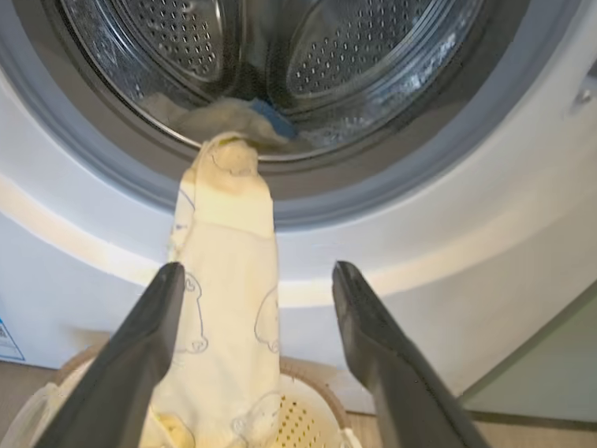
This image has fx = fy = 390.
- Range to the spot at [515, 248]?
- around 30.2 centimetres
- Is the spot at [587, 186] nearer the camera than the spot at [370, 136] is? (Y/N)
- Y
- The spot at [166, 151] vs the spot at [13, 22], which is nearer the lens?
- the spot at [13, 22]
- How far from the spot at [166, 151] is the spot at [515, 248]?
- around 28.4 centimetres
- Checking: how far is the spot at [585, 419] from my camera right now?
- around 53.1 centimetres
- In this image, is the spot at [15, 29] over 11 centimetres away from the camera? (Y/N)
- Y
